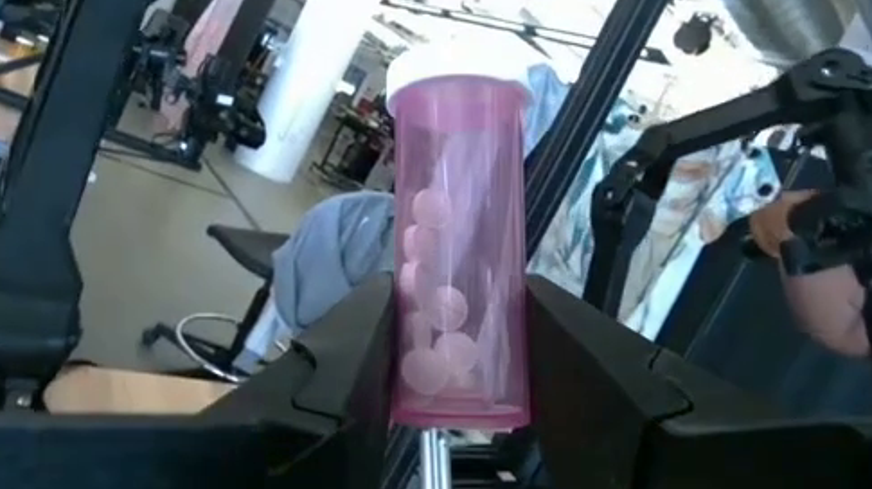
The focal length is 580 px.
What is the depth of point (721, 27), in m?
3.55
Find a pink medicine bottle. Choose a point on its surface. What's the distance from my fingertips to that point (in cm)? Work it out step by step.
Where the fingertips would meet: pixel (465, 302), depth ~ 11.0 cm
Pink medicine bottle: pixel (459, 248), depth ~ 9.5 cm
Forward = object depth - fingertip depth = 9.5 - 11.0 = -1.5 cm
Right of the fingertips ~ -0.2 cm
Down from the fingertips ~ -1.1 cm
Straight-line distance = sqrt(forward**2 + right**2 + down**2) = sqrt((-1.5)**2 + (-0.2)**2 + (-1.1)**2) = 1.9 cm
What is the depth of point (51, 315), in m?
0.34
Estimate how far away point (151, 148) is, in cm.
154.1
